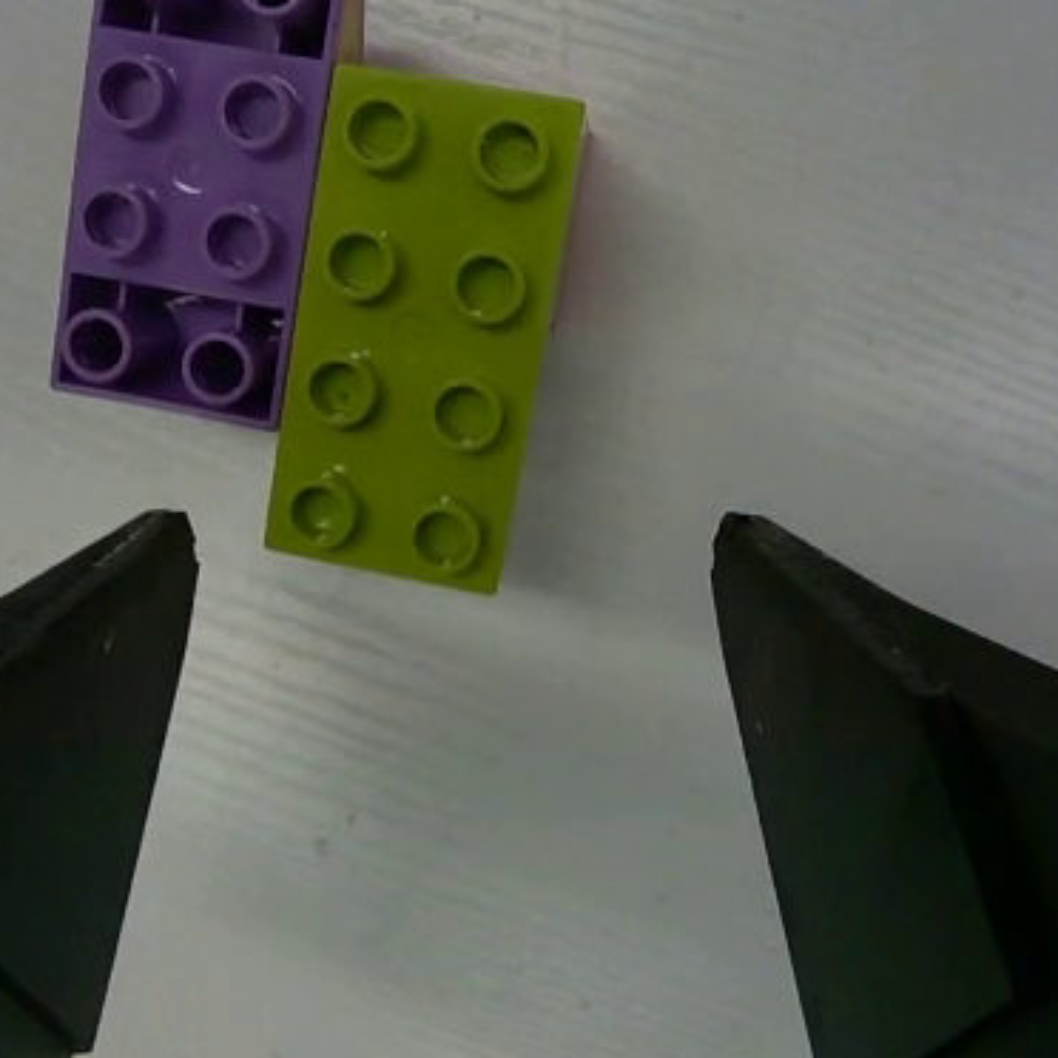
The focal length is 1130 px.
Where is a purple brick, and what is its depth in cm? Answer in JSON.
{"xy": [226, 18], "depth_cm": 14.0}
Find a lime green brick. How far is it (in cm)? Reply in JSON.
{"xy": [447, 180], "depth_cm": 13.6}
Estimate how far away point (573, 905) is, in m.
0.188
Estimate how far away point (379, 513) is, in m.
0.143
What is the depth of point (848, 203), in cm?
16.6
